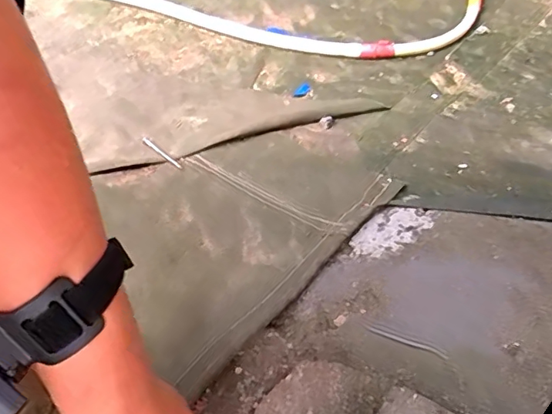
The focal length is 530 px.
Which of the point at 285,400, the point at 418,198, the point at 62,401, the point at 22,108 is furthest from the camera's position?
the point at 418,198

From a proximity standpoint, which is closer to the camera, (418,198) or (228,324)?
(228,324)

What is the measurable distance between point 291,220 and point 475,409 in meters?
0.312

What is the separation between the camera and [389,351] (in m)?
0.461

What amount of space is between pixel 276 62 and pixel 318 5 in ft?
0.707

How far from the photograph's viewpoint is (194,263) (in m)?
0.597

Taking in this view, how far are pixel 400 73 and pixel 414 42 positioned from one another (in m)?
0.069

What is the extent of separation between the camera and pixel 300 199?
2.171ft

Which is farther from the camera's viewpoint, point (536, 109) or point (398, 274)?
point (536, 109)

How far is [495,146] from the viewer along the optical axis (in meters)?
0.670

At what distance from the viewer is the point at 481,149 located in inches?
26.33

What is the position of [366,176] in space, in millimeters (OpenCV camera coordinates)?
(115, -39, 667)

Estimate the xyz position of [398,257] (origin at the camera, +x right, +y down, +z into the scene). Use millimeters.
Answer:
(129, 53, 550)

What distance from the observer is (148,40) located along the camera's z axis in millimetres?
938

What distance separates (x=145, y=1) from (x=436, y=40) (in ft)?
1.741

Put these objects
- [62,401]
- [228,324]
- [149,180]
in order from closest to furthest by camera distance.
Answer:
[62,401] < [228,324] < [149,180]

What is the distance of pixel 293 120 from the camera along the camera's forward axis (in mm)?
770

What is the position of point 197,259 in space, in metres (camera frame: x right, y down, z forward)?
(-0.088, 0.059, 0.602)

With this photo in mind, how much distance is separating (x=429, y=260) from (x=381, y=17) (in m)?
0.581

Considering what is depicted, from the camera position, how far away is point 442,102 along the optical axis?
778 millimetres

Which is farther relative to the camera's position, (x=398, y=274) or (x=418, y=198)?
(x=418, y=198)

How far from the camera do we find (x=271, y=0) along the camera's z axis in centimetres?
105.4

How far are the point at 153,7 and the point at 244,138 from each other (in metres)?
0.401
